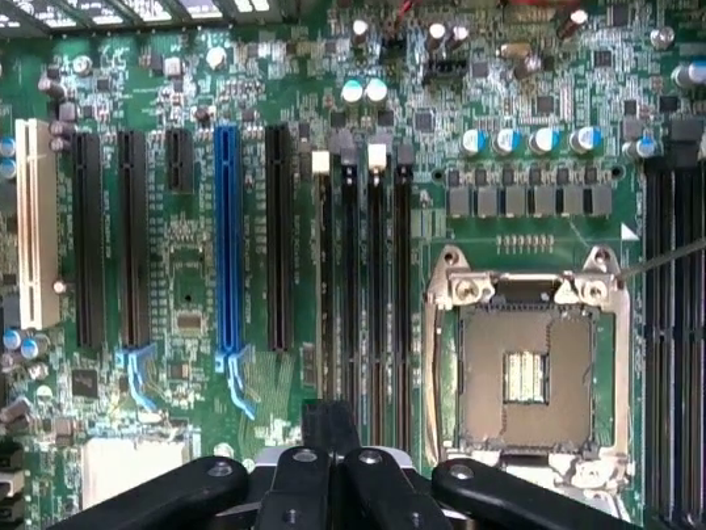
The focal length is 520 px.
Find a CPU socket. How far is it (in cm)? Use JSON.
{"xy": [529, 378], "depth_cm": 20.1}
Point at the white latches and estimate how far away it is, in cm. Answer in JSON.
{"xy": [322, 160], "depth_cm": 19.1}
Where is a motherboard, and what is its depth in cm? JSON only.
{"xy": [181, 135], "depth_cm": 20.9}
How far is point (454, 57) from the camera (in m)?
0.20
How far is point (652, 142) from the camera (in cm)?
18.7
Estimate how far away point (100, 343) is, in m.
0.22
